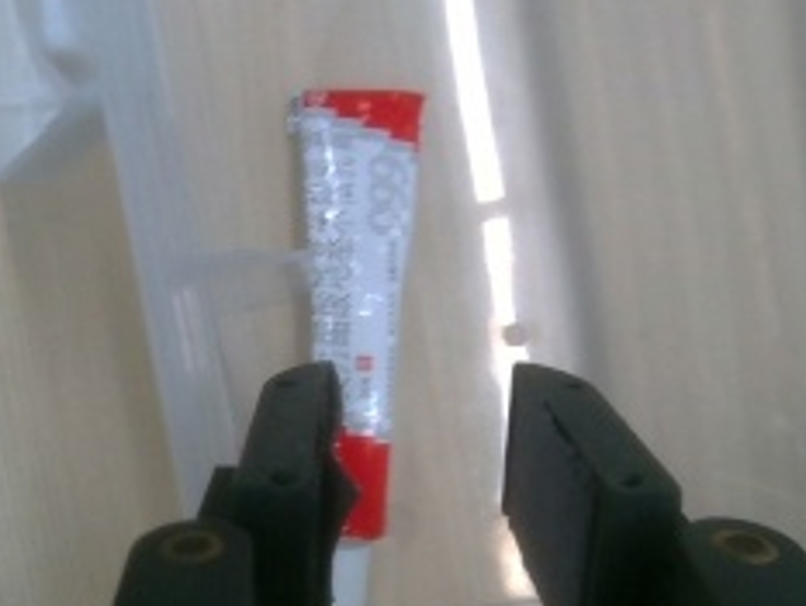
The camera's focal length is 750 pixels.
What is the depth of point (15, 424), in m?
0.196
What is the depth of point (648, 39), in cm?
20.1
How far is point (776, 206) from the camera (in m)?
0.207
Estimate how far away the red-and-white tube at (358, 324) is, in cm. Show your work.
Actual size ≈ 11.0 cm
Opposite edges: (358, 91), (358, 538)
Size in the image = 538 - 91 = 447 px
Distance from the camera = focal length * actual size / size in the image = 750 * 11.0 / 447 = 18.5 cm
